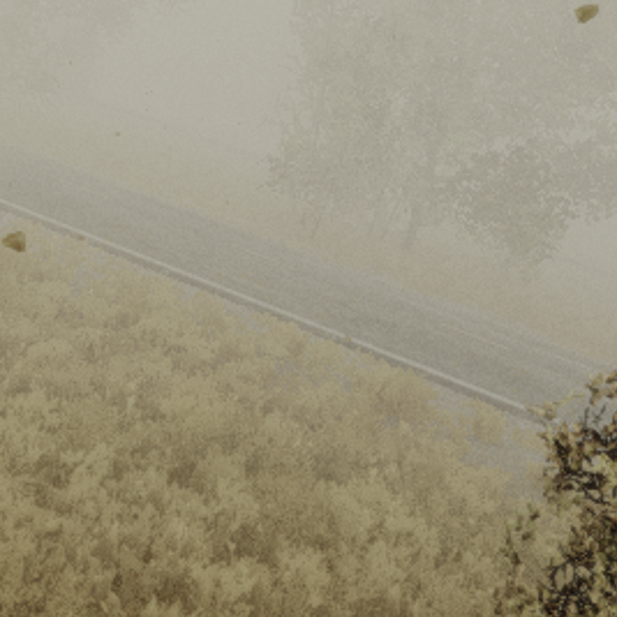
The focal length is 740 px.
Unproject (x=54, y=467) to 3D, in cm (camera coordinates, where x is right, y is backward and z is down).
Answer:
(-221, -677, 130)

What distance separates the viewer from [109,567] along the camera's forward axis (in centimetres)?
615

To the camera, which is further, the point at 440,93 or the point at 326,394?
the point at 440,93

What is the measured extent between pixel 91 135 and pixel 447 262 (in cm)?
1551

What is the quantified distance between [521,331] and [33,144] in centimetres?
1661

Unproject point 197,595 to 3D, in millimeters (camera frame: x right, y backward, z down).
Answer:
(-840, -6076, 2022)

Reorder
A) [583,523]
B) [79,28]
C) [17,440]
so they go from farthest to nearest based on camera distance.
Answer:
[79,28] → [17,440] → [583,523]

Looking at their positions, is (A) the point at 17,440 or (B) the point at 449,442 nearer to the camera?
(A) the point at 17,440

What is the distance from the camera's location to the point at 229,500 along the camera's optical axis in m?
7.33

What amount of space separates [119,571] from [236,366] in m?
4.37

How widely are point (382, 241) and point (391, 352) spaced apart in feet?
48.1

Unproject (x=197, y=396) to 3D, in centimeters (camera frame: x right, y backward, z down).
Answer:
(-126, -871, 90)

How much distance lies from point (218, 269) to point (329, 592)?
926cm

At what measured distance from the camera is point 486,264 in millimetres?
30234

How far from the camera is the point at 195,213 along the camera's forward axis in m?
20.7

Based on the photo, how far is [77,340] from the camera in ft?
29.9

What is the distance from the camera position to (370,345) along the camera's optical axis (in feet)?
45.0

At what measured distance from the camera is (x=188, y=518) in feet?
20.8

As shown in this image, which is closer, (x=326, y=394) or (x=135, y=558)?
(x=135, y=558)

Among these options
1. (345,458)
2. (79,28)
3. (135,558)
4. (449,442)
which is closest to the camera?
(135,558)
